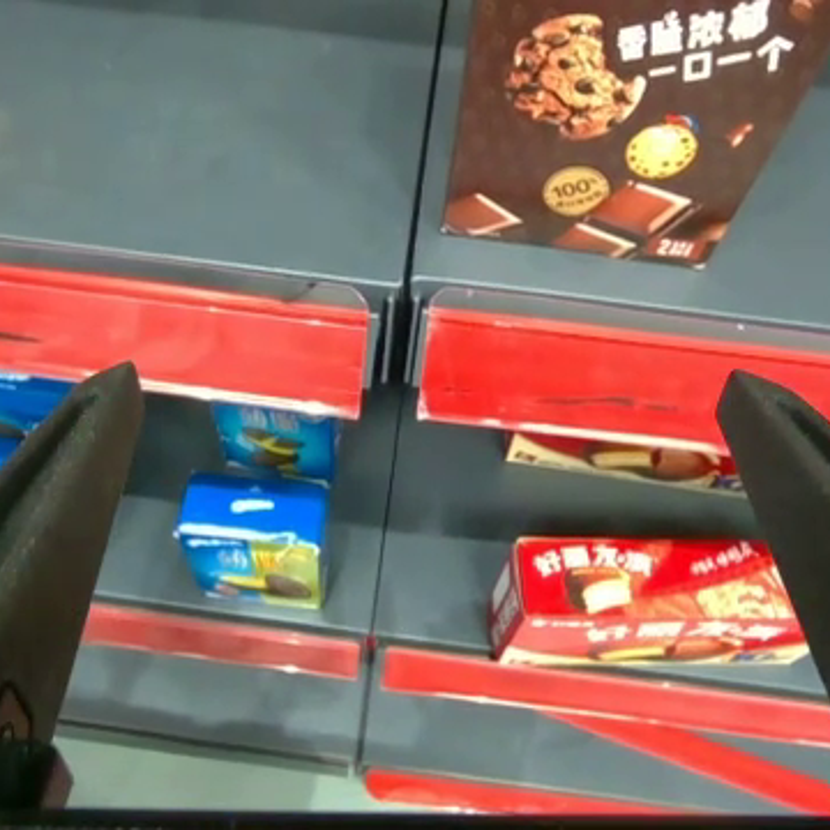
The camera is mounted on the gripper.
Cutting the print down the middle and keeping only the right piece, would you still have most of the cookie box at column 250, row 531? Return JSON. -> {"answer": "no"}
If a hand at the photo's centre retreats from the cookie box at column 250, row 531, does it go left or right? Return JSON. -> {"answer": "right"}
